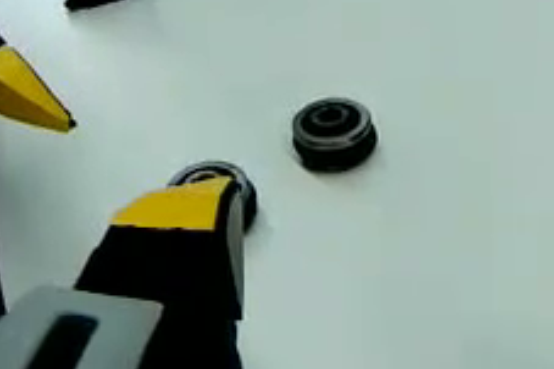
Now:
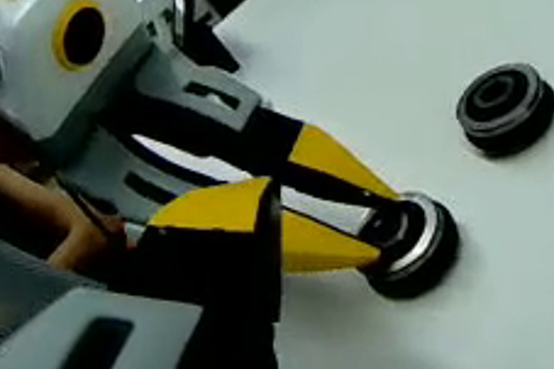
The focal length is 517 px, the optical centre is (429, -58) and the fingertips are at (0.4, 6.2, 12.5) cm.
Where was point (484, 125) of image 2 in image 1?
[311, 138]
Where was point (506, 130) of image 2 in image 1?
[328, 149]
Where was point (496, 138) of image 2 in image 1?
[317, 152]
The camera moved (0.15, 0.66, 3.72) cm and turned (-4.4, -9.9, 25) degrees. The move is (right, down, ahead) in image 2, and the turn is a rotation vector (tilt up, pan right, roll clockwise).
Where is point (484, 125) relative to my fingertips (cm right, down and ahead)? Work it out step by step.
Same point in image 1: (311, 138)
Lens distortion: too large to triangulate
Depth ~ 20.6 cm
Right of the camera ~ 2.3 cm
Down from the camera ~ 7.7 cm
From the fingertips = (right, down, depth) - fingertips = (2.3, 7.7, 20.6) - (0.4, 6.2, 12.5) = (1.9, 1.5, 8.1) cm
Is that point where the fingertips would close? no
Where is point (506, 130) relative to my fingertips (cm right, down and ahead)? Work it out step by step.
Same point in image 1: (328, 149)
Lens distortion: too large to triangulate
Depth ~ 20.2 cm
Right of the camera ~ 3.2 cm
Down from the camera ~ 7.8 cm
From the fingertips = (right, down, depth) - fingertips = (3.2, 7.8, 20.2) - (0.4, 6.2, 12.5) = (2.8, 1.6, 7.7) cm
Is that point where the fingertips would close? no
